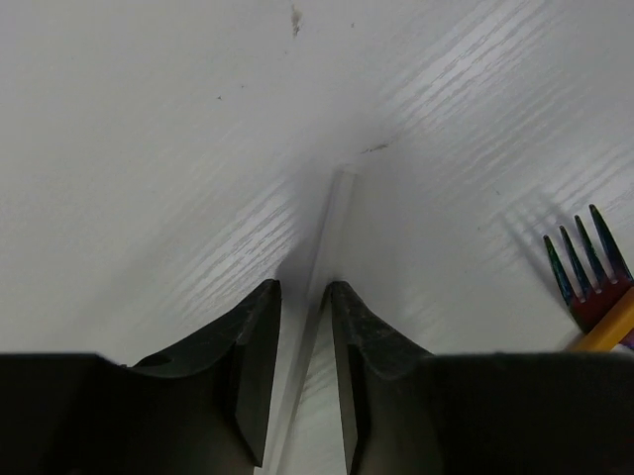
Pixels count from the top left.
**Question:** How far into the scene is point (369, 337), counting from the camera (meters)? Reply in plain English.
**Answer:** The camera sees point (369, 337) at a depth of 0.086 meters.

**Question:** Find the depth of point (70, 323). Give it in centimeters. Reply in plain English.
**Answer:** Along the camera's viewing axis, point (70, 323) is 15.9 centimeters out.

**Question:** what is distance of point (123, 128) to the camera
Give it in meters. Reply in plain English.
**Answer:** The camera is separated from point (123, 128) by 0.137 meters.

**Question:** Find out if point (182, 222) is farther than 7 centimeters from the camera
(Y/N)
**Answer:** Y

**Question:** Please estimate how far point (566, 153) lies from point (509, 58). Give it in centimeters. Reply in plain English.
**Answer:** Straight-line distance, point (566, 153) to point (509, 58): 3.5 centimeters.

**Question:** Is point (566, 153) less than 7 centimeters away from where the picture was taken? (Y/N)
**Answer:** N

